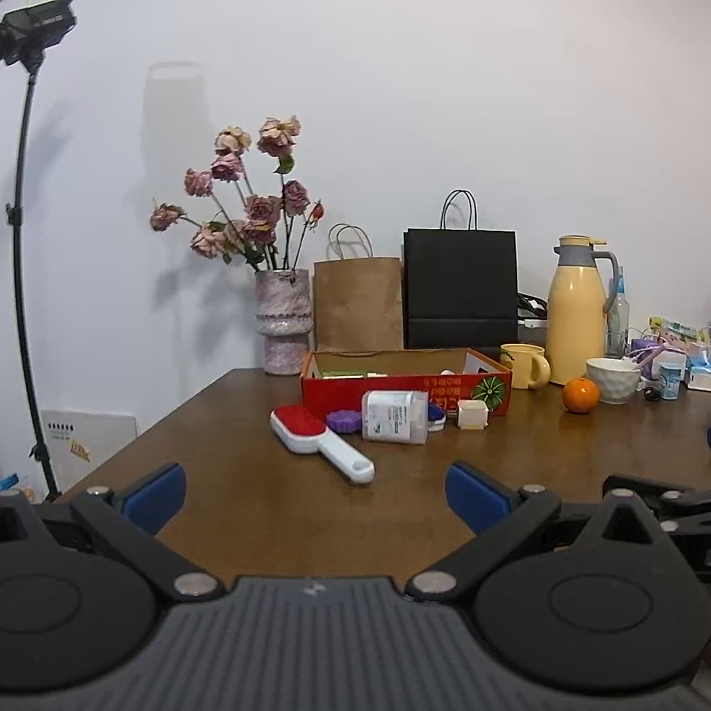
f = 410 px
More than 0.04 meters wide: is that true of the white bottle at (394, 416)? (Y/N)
Y
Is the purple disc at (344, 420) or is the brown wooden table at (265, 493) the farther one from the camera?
purple disc
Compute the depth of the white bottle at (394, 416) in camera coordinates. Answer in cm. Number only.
51.0
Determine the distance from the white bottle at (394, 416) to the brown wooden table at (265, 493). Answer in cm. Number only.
19.4
